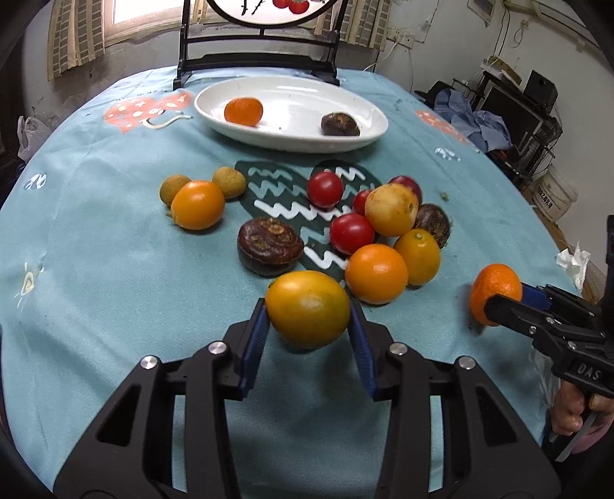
With only the camera's flash as light, would the tangerine seen at <243, 111> receive more flash light than the yellow-orange kumquat seen at <307, 307>?
(a) yes
(b) no
(b)
A gripper starting at the camera moves straight at a fixed speed. Which of the tangerine seen at <243, 111> or the yellow-orange kumquat seen at <307, 307> takes less time to reach?
(a) the tangerine
(b) the yellow-orange kumquat
(b)
